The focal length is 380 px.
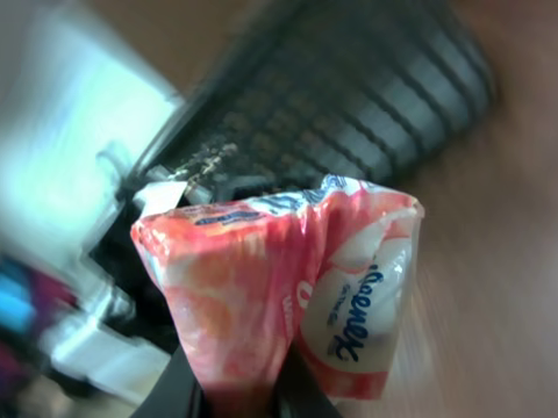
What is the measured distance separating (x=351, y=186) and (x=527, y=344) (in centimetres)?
27.1

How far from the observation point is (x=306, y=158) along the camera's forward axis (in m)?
0.483

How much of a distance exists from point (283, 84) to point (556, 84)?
289 mm

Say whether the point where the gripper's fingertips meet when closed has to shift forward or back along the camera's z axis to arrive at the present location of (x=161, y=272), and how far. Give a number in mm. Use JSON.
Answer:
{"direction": "back", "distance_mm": 24}

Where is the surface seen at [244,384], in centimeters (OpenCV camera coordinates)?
(-0.7, 3.5, 7.5)

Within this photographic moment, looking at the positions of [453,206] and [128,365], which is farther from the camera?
[128,365]

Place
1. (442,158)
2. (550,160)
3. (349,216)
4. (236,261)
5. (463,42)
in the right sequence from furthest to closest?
(442,158), (463,42), (550,160), (349,216), (236,261)

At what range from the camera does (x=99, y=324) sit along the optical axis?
18.04 inches

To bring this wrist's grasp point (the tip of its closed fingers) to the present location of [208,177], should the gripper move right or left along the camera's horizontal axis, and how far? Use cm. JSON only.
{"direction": "left", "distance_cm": 8.0}

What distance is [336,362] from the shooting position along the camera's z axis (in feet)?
0.376

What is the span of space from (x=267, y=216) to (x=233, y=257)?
0.045 feet

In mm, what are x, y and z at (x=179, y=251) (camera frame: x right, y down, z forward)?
(-19, 8, 69)

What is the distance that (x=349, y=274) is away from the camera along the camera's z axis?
0.349 feet

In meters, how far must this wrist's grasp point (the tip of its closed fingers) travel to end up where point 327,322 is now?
0.029

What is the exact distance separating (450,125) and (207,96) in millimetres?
289

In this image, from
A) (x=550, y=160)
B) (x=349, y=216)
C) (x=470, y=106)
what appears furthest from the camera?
(x=470, y=106)

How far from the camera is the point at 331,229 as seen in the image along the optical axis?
9.9 centimetres

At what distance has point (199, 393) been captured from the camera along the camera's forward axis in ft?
0.214

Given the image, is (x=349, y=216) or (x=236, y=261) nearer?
(x=236, y=261)

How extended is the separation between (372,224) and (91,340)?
0.509m

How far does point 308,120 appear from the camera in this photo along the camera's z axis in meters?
0.451

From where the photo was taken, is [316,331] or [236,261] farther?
[316,331]

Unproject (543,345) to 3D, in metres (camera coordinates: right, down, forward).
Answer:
(0.187, 0.097, 0.287)

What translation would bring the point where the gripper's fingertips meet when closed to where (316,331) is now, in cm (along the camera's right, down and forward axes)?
(2.1, 0.1, 1.7)

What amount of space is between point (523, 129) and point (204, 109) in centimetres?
34.7

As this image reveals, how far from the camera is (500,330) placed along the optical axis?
0.315 meters

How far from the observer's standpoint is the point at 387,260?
4.19 inches
